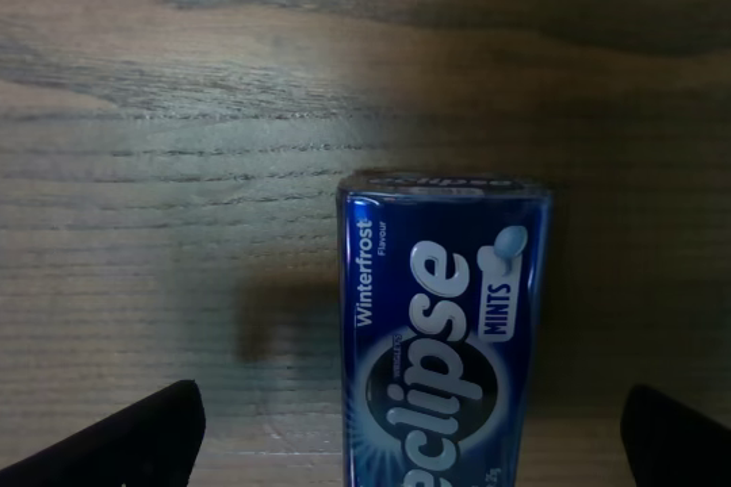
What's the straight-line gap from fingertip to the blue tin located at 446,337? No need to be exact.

About 2 centimeters straight-line.

